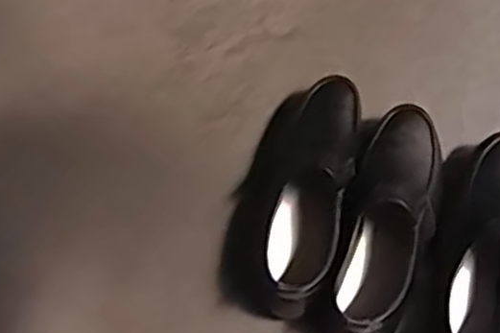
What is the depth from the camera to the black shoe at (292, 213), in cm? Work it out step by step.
Edge pixels: (341, 76), (261, 315)
Actual span parallel to the image plane ≈ 27.7 cm
Span in pixels = √((341 − 261)² + (315 − 76)²) = 252 px
Focal length ≈ 720 px
Distance = focal length × actual span ÷ span in pixels = 720 × 27.7 ÷ 252 = 79.1 cm
